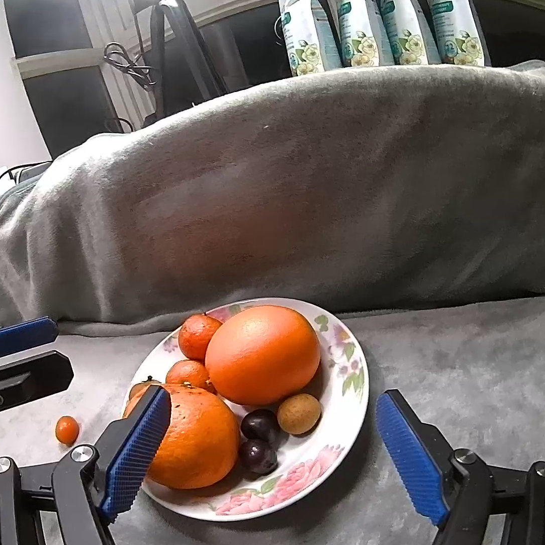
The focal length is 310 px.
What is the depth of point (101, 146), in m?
0.22
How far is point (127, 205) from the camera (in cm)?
22.5
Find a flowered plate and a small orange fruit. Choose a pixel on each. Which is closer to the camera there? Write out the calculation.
Flowered plate: pixel (309, 458), depth ≈ 15.9 cm
Small orange fruit: pixel (194, 335), depth ≈ 21.9 cm
Comparison: 15.9 < 21.9
Closer to the camera: flowered plate
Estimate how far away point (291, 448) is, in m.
0.18
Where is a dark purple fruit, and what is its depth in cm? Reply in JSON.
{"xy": [259, 458], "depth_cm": 16.2}
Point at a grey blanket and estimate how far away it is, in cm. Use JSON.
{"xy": [345, 190], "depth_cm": 19.6}
